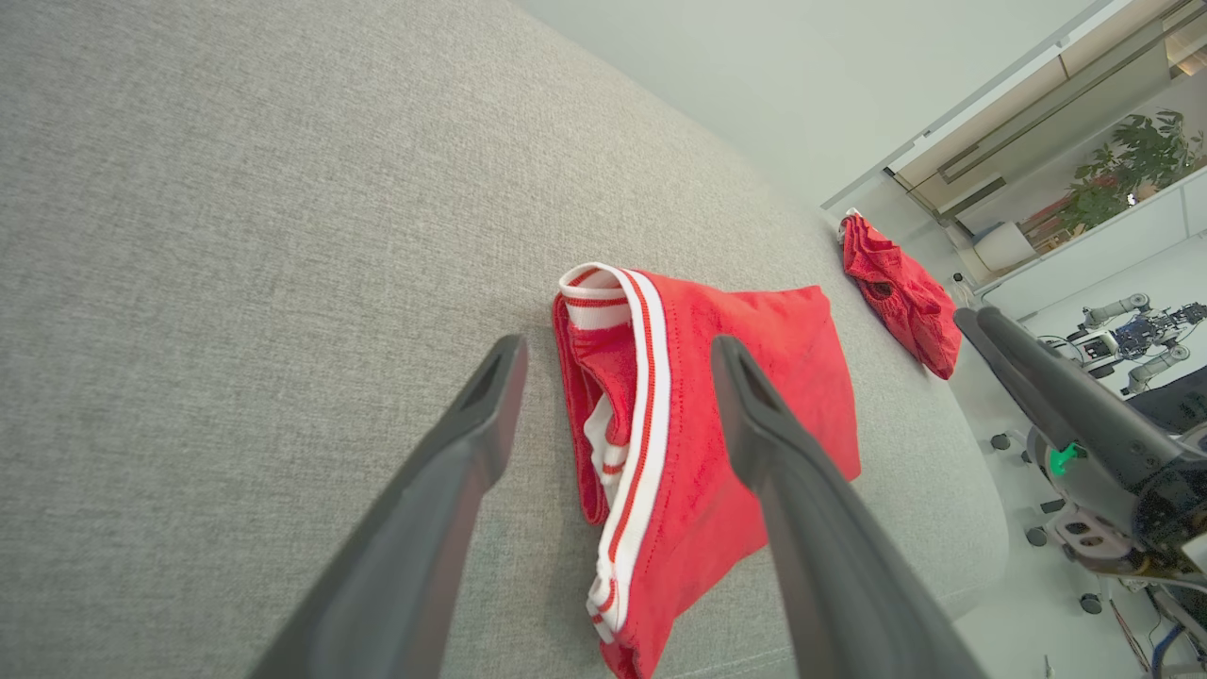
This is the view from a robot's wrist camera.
### Suppose you trimmed away the left half of the picture. Would most of the garment at (902, 290) remain?
yes

### Where would you grab the garment at (902, 290), its left or right side, to pull it out toward the nearest side edge of the image?
right

### In photo terms, if a rope tied to the grey cushion at (316, 180) is pulled leftwards, does the grey cushion at (316, 180) move away from the centre or toward the centre?
away from the centre

